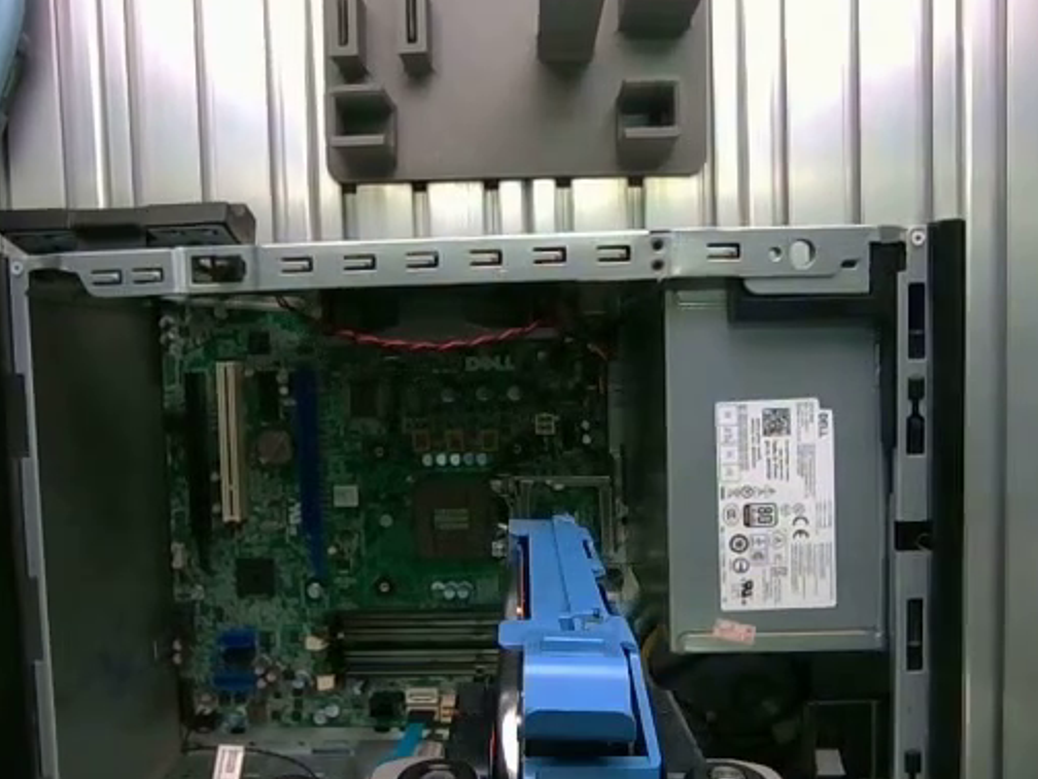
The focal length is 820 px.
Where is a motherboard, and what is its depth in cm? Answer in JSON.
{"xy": [404, 499], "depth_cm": 44.7}
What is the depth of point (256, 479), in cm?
44.8
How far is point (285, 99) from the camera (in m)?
0.455
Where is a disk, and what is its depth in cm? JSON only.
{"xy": [573, 693], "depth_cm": 12.4}
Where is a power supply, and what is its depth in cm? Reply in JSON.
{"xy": [779, 499], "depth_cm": 29.9}
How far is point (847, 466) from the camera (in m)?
0.296
